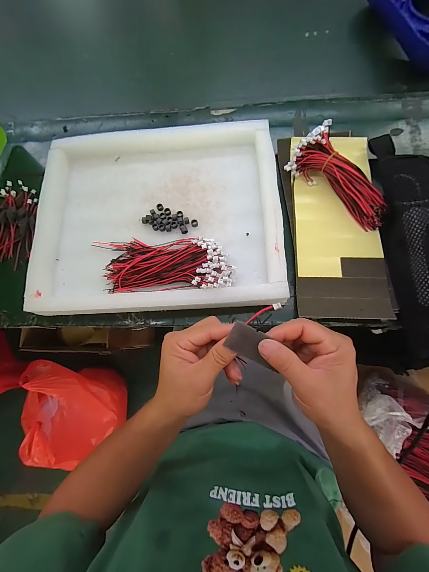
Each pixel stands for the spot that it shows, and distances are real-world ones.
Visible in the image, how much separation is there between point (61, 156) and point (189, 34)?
1.558ft

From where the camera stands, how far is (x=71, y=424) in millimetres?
776

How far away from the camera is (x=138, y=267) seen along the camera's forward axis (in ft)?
1.09

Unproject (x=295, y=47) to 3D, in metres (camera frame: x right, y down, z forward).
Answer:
(0.192, -0.565, 0.566)

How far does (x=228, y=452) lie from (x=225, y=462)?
1.7 cm

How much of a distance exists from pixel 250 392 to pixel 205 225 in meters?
0.31

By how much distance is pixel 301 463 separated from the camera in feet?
1.23

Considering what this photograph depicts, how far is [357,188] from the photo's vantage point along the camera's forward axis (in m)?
0.34

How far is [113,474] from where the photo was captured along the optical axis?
0.831 ft

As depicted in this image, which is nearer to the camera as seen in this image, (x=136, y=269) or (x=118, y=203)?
(x=136, y=269)

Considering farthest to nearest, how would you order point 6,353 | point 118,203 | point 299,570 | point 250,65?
point 6,353 > point 250,65 > point 118,203 > point 299,570

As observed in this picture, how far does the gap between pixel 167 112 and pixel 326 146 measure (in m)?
0.29

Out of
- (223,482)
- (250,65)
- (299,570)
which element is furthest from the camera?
(250,65)

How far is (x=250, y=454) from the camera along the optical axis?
0.33 meters

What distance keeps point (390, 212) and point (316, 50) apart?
48.8cm

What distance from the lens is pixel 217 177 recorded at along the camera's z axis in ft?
1.26

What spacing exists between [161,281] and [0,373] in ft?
3.31

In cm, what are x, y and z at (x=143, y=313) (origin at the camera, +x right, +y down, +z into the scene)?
(-10.5, 4.0, 35.5)

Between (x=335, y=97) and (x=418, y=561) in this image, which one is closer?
(x=418, y=561)

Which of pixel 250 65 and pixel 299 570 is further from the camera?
pixel 250 65

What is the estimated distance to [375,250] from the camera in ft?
1.13

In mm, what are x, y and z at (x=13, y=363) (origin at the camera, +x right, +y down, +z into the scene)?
(-799, 309, 949)

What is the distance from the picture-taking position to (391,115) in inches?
16.03
